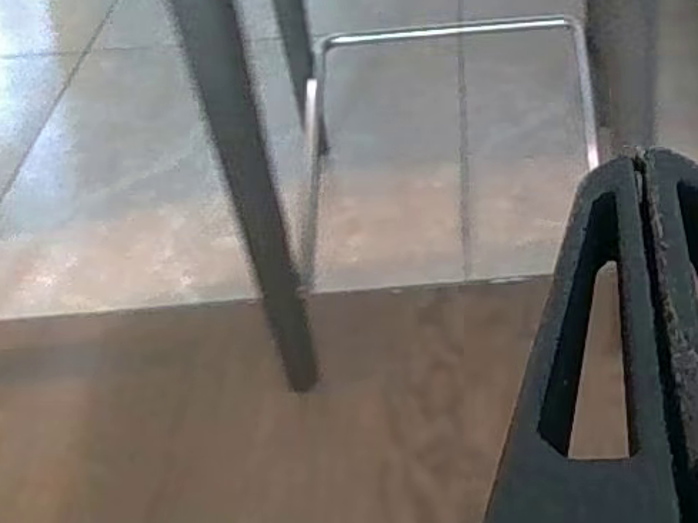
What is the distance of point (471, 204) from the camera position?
1.17 meters

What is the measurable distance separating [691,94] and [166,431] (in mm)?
822

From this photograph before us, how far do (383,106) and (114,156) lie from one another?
0.38 meters

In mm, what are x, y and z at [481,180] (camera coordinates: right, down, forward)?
(176, -107, 1196)

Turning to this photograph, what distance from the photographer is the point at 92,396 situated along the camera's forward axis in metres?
1.04

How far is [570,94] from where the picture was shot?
130.9 centimetres

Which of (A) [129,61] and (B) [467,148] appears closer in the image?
(B) [467,148]

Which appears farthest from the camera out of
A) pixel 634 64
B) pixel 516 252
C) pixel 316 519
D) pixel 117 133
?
pixel 117 133

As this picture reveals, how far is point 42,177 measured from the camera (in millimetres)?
1358

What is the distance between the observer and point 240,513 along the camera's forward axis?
2.969 ft

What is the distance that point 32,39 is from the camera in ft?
5.47

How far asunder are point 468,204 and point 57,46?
824 mm

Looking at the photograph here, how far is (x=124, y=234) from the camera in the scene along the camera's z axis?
4.051ft

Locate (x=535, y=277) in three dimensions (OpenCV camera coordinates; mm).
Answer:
(218, 19, 1046)

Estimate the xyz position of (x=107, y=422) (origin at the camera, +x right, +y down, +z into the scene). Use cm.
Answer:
(-23.4, 16.2, 101.9)

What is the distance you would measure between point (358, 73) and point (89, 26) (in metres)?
0.51

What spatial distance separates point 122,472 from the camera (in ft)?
3.17

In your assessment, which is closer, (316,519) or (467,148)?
(316,519)

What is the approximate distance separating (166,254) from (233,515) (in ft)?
1.29

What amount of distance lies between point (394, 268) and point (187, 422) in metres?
0.28

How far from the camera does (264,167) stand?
830 millimetres

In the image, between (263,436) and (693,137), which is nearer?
(263,436)

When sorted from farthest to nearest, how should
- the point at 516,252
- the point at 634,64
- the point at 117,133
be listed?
the point at 117,133, the point at 516,252, the point at 634,64
